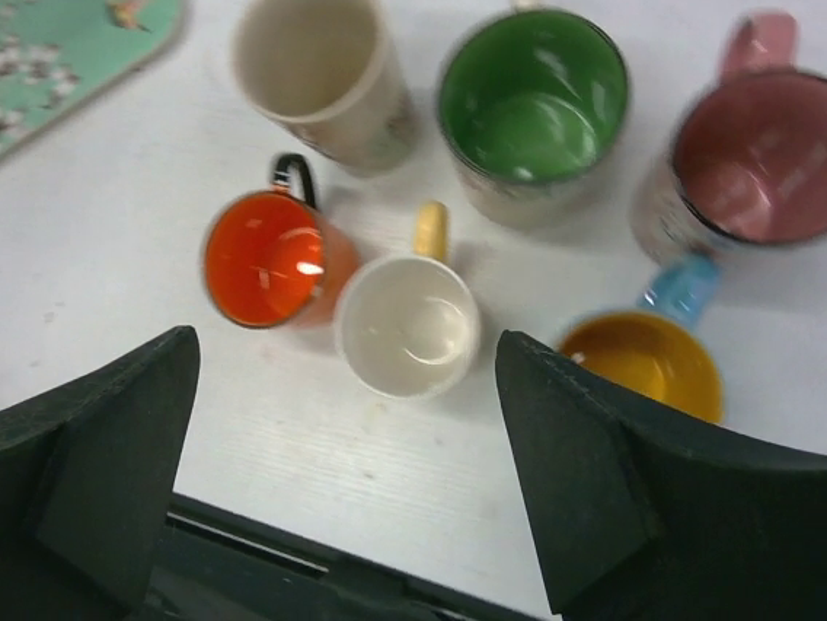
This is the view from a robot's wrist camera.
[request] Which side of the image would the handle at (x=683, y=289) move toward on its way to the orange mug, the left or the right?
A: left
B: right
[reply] A: left
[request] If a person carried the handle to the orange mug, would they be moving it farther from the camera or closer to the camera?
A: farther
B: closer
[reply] A: farther
